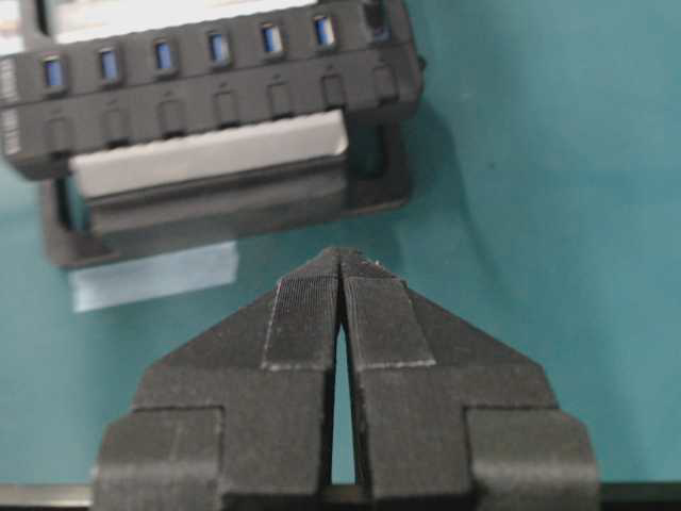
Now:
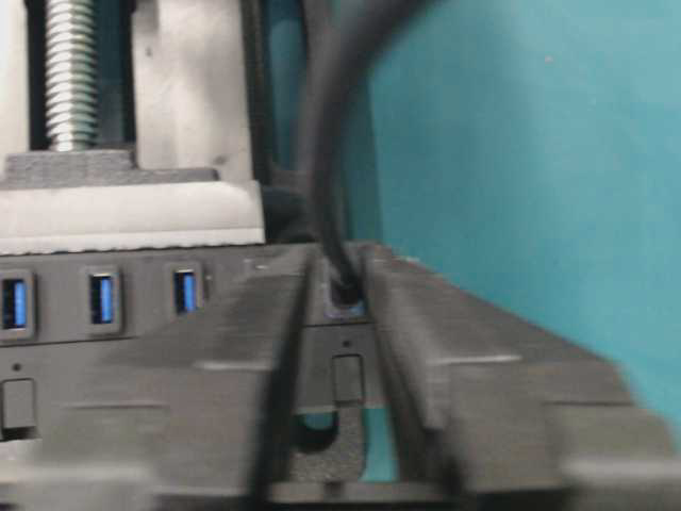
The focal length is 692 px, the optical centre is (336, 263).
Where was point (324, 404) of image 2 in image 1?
[371, 99]
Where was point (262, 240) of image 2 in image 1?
[315, 2]
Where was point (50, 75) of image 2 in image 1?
out of view
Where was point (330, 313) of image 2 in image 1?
[368, 40]
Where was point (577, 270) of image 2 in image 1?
[557, 38]
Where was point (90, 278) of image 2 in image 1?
[207, 35]
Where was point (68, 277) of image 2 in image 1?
[193, 37]
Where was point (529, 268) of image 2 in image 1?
[519, 41]
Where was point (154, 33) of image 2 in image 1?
out of view
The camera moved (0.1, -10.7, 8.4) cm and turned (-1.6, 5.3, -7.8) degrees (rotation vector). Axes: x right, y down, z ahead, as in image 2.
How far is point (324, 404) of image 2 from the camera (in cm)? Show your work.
Match in image 1: (371, 99)
Lens distortion: small
With the camera's turn undone = (371, 99) rotated by (1.6, -5.3, 7.8) degrees = (331, 81)
Disparity in y = 81 − 404 = -323 px
Pixels from centre = 81 − 263 = -182 px
Depth = (focal length × move down − pixels from centre × move ahead) / disparity = (692 × (-10.7) − (-182) × 8.4) / (-323) = (-7404.4 − (-1528.8)) / (-323) = -5875.6 / (-323) = 18.2 cm
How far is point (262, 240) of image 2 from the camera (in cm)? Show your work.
Match in image 1: (315, 2)
Lens distortion: small
With the camera's turn undone = (315, 2) rotated by (1.6, -5.3, 7.8) degrees = (288, -26)
Disparity in y = -26 − 240 = -266 px
Pixels from centre = -26 − 263 = -289 px
Depth = (focal length × move down − pixels from centre × move ahead) / disparity = (692 × (-10.7) − (-289) × 8.4) / (-266) = (-7404.4 − (-2427.6)) / (-266) = -4976.8 / (-266) = 18.7 cm
